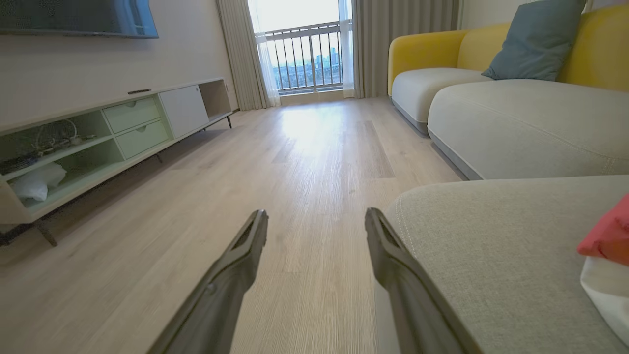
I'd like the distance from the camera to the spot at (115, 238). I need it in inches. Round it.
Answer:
Approximately 40 in.
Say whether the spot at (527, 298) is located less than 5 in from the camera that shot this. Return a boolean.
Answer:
False
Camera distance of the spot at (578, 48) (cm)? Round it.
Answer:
Approximately 101 cm.
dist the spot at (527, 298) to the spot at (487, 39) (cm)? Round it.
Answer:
Approximately 220 cm.
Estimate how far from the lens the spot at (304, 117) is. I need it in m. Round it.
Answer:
Approximately 2.63 m.
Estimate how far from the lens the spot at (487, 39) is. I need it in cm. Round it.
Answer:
Approximately 174 cm.
